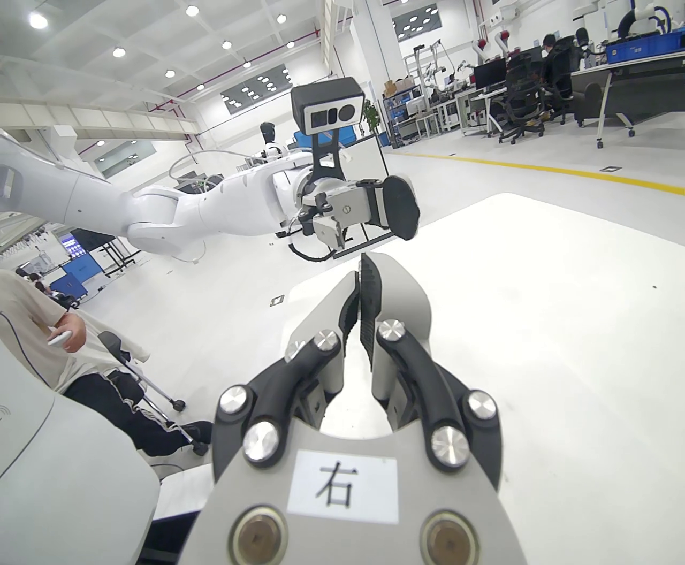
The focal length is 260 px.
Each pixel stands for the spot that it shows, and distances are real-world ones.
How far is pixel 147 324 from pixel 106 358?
2.591 metres

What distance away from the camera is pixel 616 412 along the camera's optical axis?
19.5 cm

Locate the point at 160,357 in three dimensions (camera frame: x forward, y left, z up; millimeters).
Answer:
(2158, 1660, -769)

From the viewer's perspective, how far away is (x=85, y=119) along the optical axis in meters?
4.175

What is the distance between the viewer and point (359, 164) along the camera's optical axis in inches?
87.03

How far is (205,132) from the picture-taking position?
5.705 m

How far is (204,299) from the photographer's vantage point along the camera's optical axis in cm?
293.6

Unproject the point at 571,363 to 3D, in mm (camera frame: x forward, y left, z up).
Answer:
(247, -227, -94)

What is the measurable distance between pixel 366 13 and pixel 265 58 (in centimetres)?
240.5

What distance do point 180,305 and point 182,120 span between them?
5202mm

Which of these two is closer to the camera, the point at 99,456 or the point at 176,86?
the point at 99,456

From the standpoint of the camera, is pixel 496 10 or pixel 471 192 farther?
pixel 496 10

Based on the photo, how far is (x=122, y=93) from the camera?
4.538 metres

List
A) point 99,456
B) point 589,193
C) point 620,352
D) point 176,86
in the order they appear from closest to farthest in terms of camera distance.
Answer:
point 620,352
point 99,456
point 589,193
point 176,86

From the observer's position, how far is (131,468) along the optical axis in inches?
11.87

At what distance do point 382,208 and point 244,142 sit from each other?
22.193 feet

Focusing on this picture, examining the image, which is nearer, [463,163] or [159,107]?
[463,163]

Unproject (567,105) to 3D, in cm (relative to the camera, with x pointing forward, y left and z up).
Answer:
(337.7, -313.3, 235.0)

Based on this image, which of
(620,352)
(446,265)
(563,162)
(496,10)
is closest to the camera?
(620,352)

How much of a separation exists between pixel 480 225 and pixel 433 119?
20.958 feet

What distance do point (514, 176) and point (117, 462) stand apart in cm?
317.9

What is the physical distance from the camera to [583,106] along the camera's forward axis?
2689 millimetres

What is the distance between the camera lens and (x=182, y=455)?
1.110 metres
